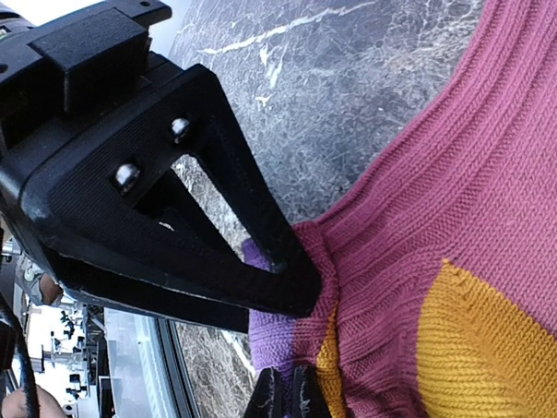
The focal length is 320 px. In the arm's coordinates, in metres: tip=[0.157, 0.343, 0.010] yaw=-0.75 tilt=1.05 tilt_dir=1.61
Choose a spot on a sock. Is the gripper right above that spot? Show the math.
Sock: pixel (445, 332)
Going straight down, the gripper lands at: (303, 378)
Gap right in the picture ≈ 0.052 m
Gap up in the picture ≈ 0.020 m
Picture right, in the arm's axes = (cos(yaw), sin(yaw)) = (cos(-0.75), sin(-0.75)) = (0.732, -0.682)
Picture up, in the arm's axes = (-sin(yaw), cos(yaw)) = (0.682, 0.732)
Move = gap right · picture right + gap up · picture up = 0.052 · (0.732, -0.682) + 0.020 · (0.682, 0.732) = (0.052, -0.021) m
Target = tip + move = (0.157, 0.343) + (0.052, -0.021) = (0.209, 0.322) m
Length of the move = √(0.052² + (-0.021)²) = 0.056 m
Lined up (within 0.02 m)? 0.056 ≥ 0.02, so no
